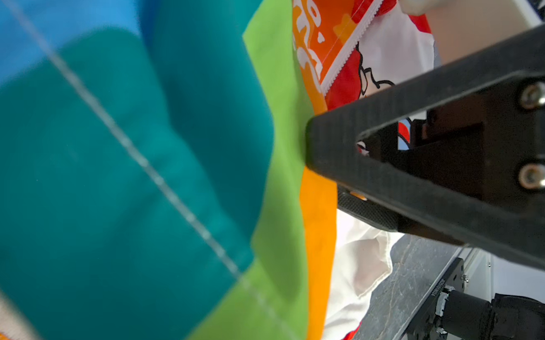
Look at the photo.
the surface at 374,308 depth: 0.312 m
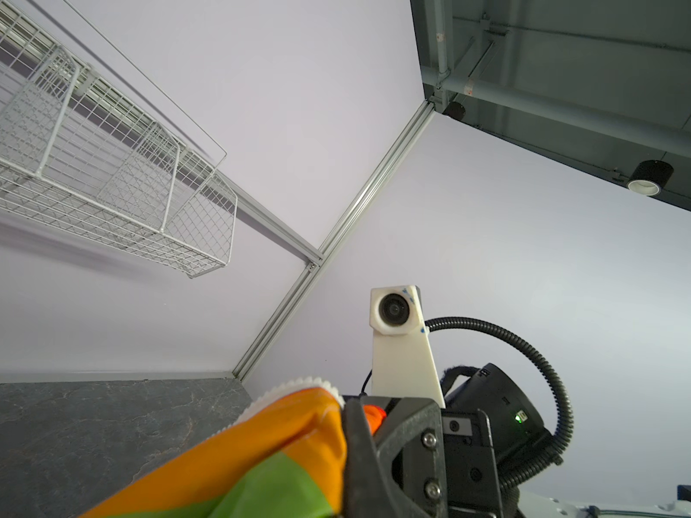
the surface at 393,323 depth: 0.208 m
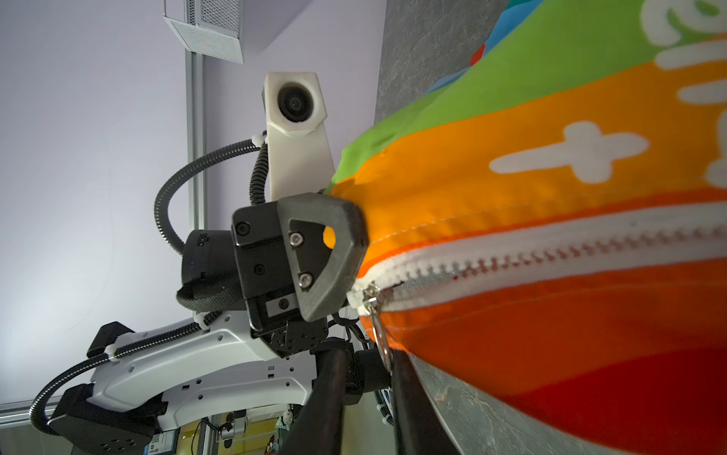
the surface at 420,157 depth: 0.081 m
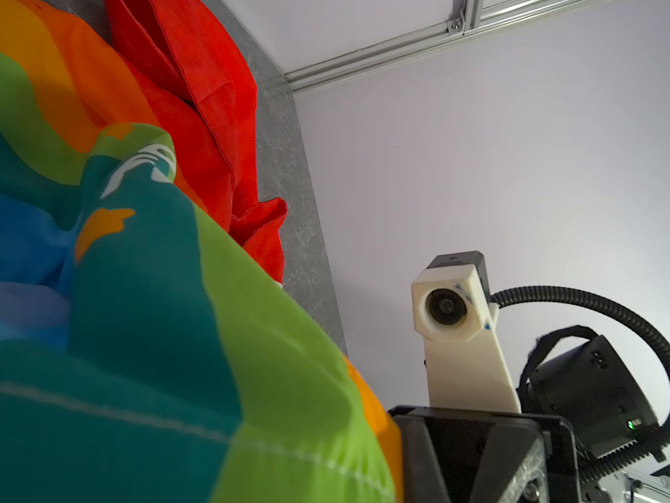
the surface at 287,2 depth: 0.563 m
